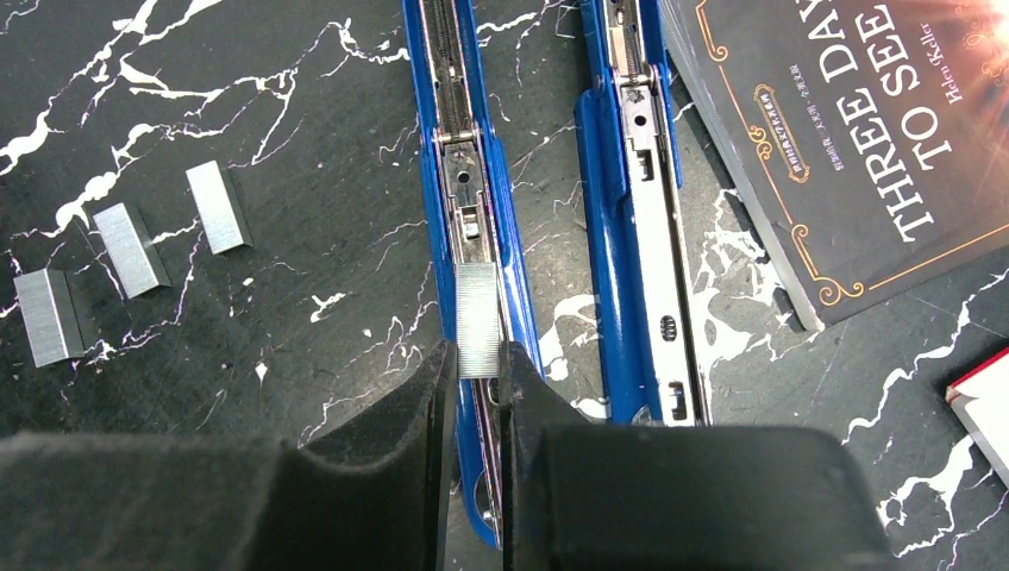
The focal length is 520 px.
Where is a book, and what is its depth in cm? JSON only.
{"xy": [858, 143], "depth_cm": 19.0}
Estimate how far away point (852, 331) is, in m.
0.195
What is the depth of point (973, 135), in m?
0.191
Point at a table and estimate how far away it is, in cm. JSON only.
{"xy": [298, 95], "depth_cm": 20.2}
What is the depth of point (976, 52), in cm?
19.1
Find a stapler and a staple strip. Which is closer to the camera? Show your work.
Stapler: pixel (470, 179), depth: about 17.3 cm
Staple strip: pixel (480, 319), depth: about 15.3 cm
Comparison: 15.3 < 17.3
Closer to the camera: staple strip
